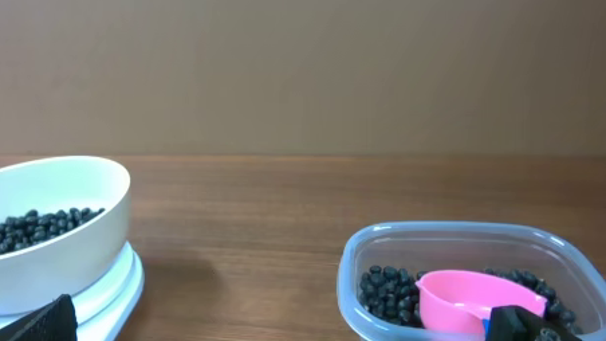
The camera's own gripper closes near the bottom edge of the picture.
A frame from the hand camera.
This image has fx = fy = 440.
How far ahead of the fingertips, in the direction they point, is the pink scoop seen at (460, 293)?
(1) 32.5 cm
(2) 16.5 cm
(2) 16.5 cm
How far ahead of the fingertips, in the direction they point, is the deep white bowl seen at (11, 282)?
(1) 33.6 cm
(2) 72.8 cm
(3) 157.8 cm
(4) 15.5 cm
(4) 15.5 cm
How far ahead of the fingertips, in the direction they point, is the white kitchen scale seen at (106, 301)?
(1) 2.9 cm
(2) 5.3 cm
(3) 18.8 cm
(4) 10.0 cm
(3) 18.8 cm
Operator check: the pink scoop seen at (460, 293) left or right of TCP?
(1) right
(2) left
(1) right
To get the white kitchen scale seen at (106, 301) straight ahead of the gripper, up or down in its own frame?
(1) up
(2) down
(2) down
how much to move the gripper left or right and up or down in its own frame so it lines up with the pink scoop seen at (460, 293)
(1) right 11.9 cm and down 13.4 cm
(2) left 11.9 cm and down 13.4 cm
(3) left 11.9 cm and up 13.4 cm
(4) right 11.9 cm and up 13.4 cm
(1) right 11.9 cm and down 13.4 cm
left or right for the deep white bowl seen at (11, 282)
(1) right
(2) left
(2) left
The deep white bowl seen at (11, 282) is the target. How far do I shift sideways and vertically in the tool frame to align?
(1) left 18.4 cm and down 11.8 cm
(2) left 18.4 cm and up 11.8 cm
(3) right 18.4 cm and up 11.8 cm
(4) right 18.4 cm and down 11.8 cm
(1) left 18.4 cm and down 11.8 cm
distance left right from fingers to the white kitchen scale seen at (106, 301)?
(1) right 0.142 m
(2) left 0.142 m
(2) left 0.142 m
